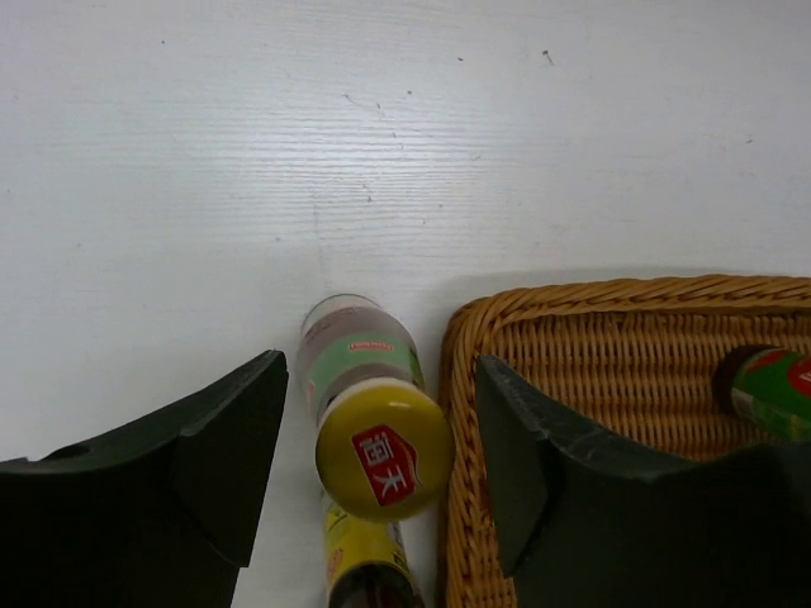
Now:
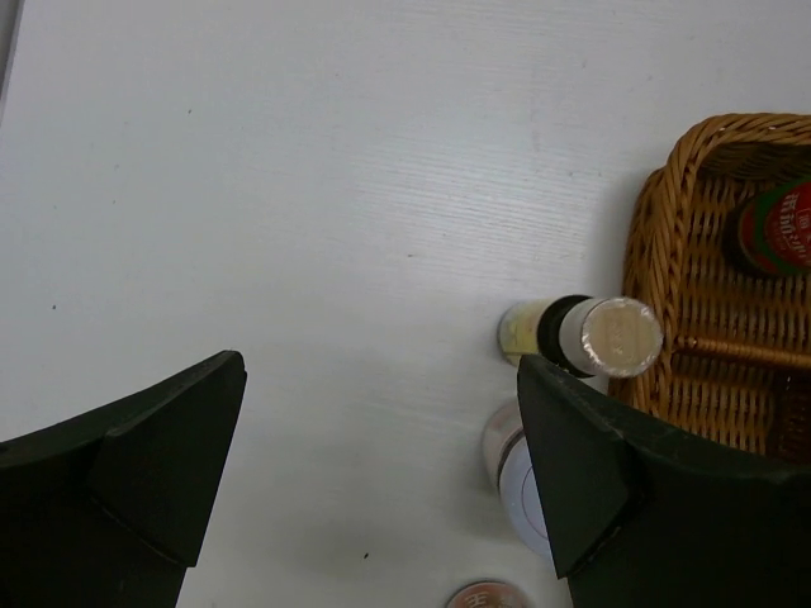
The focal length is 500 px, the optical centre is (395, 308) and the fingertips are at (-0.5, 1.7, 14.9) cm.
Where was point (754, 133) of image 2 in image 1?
[543, 307]
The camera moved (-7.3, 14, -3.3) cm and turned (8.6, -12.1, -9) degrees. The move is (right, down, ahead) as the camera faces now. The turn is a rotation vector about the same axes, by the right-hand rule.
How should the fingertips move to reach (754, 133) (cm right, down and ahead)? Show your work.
In image 1: (543, 307)
Lens distortion: small
Corrected for the turn = (543, 307) rotated by (-8.6, 12.1, 9) degrees = (662, 421)
Disparity in y = 421 - 133 = 288 px
Pixels from centre = 421 - 308 = 113 px
Depth = (focal length × move down - pixels from centre × move ahead) / disparity = (500 × 14 - 113 × (-3.3)) / 288 = (7000 - (-372.9)) / 288 = 7372.9 / 288 = 25.6 cm
Right of the camera ≈ 18.7 cm
Down from the camera ≈ -9.1 cm
Offset = (right, down, depth) - fingertips = (18.7, -9.1, 25.6) - (-0.5, 1.7, 14.9) = (19.2, -10.8, 10.7) cm
Between the fingers? no
